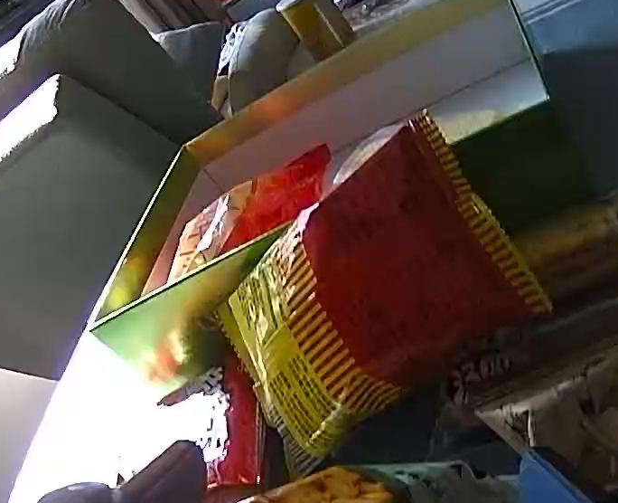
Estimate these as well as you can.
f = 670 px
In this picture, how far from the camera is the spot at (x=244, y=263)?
Maybe 30.8 cm.
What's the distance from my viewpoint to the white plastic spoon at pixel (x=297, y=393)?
This image doesn't seem to have a white plastic spoon in it.
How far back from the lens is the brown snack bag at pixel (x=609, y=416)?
About 17.9 cm from the camera.
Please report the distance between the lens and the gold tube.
Close to 23.4 cm.
